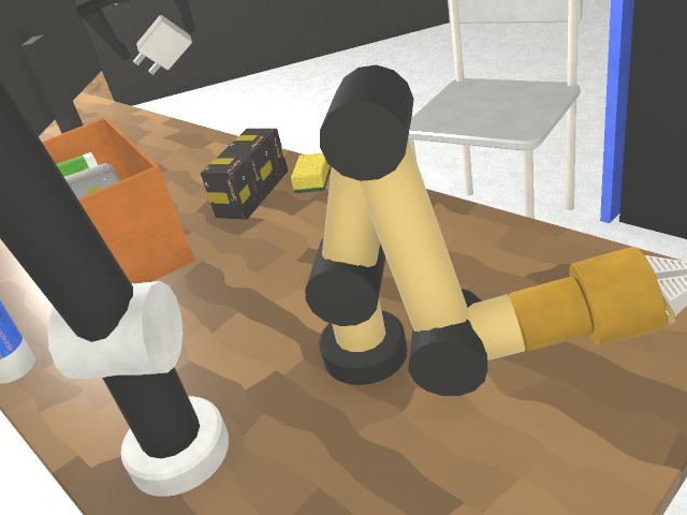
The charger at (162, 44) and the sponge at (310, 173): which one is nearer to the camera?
The charger
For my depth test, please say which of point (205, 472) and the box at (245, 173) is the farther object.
The box at (245, 173)
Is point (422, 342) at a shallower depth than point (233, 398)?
Yes
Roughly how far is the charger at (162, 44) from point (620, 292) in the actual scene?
56.6 centimeters
